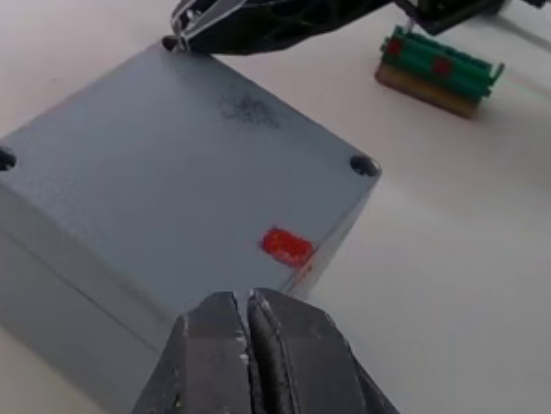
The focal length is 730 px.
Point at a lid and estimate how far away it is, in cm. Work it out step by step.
Position in the image: (180, 169)
Opposite edges: (60, 104), (295, 276)
Size in the image = sqrt((295 - 60)**2 + (276 - 104)**2) = 291 px
True size ~ 7.1 cm
Depth = focal length * true size / size in the image = 730 * 7.1 / 291 = 17.8 cm
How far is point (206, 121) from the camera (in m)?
0.188
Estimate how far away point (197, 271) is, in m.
0.160
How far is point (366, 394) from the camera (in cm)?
7.2
